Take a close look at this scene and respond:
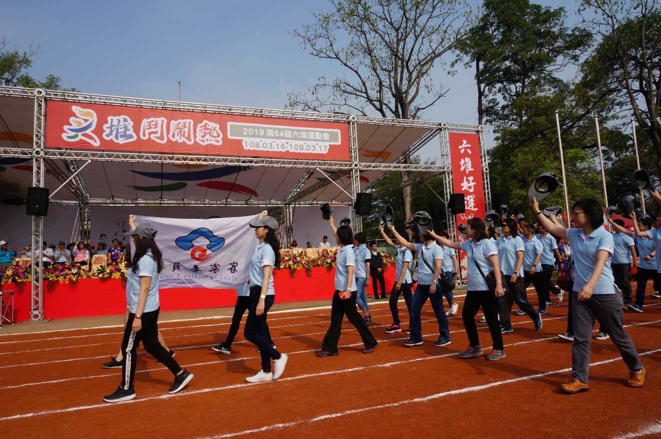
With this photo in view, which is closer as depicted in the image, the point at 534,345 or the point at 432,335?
the point at 534,345

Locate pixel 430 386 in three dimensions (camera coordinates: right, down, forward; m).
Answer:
(1.04, 1.74, 4.47)

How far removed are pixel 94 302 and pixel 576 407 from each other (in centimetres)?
1165

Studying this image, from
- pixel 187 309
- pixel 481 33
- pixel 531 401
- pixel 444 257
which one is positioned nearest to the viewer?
pixel 531 401

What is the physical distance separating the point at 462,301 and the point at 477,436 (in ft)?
30.4

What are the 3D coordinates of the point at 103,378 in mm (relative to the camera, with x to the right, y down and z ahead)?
(-2849, 1994, 5402)

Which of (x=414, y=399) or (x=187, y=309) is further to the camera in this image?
(x=187, y=309)

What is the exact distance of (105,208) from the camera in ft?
61.8

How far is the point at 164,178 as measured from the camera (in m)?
17.6

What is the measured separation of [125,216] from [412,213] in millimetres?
16432

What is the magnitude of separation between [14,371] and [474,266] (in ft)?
20.9

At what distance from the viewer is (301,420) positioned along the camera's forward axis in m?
3.67

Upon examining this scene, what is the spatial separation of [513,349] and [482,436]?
3058 mm

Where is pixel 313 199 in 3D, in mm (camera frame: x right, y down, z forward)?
(-851, -1006, 22156)

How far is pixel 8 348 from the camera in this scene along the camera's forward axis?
772 cm

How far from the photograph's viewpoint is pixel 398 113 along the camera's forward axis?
2534 centimetres

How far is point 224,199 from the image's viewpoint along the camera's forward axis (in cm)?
2033

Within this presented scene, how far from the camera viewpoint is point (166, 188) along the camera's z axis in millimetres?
18516

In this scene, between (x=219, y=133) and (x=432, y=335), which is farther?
(x=219, y=133)

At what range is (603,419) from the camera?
3434mm

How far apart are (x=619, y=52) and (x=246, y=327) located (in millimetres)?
25540

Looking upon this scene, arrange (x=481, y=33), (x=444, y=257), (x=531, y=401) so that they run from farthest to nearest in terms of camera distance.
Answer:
(x=481, y=33), (x=444, y=257), (x=531, y=401)

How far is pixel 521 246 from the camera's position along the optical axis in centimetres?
714
